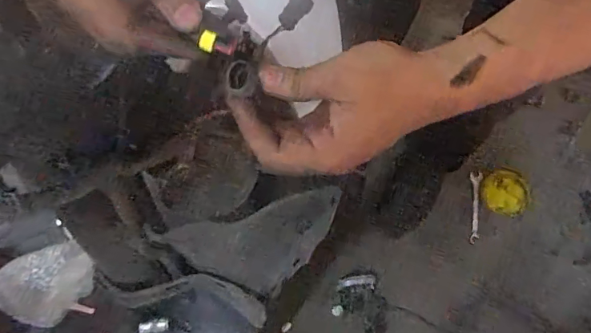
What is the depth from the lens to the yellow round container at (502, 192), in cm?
106.5
